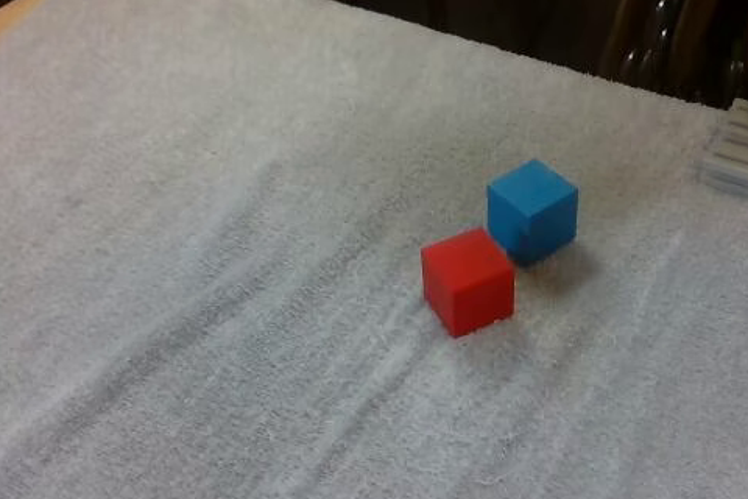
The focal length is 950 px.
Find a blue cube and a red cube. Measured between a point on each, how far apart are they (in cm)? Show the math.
Blue cube: at (532, 201), depth: about 54.5 cm
Red cube: at (466, 270), depth: about 50.8 cm
Difference across the image: about 5.5 cm
Depth difference = 54.5 - 50.8 = 3.7 cm
Distance = sqrt(difference across the image^2 + depth difference^2) = sqrt(5.5^2 + 3.7^2) = 6.6 cm
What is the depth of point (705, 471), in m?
0.461
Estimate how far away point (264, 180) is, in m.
0.611
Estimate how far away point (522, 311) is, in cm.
53.5
